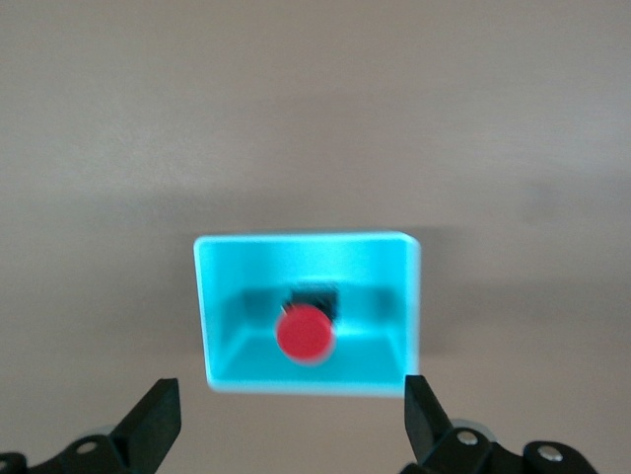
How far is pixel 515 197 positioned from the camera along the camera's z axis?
295 millimetres

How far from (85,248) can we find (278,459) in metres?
0.264

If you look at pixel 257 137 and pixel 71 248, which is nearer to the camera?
pixel 257 137

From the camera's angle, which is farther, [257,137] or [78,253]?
[78,253]

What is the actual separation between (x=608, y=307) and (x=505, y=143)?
0.156 m

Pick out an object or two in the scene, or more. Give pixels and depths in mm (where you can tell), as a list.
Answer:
- cyan box (405,296)
- red button (306,333): 245 mm

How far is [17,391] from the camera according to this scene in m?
0.374

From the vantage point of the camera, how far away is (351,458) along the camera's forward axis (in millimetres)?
350

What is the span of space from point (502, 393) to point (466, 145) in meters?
0.211

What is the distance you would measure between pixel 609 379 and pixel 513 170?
19.3cm

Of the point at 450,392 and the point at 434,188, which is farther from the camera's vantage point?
the point at 450,392

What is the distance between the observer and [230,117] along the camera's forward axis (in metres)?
0.306

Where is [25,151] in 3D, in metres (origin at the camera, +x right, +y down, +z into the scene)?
(-0.255, -0.078, 0.329)

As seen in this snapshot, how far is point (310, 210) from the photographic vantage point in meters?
0.313

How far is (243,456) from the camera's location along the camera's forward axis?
362 millimetres

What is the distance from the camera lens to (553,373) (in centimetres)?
31.7

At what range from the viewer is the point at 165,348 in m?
0.349

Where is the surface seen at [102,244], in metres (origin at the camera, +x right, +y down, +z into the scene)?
(-0.192, 0.003, 0.337)
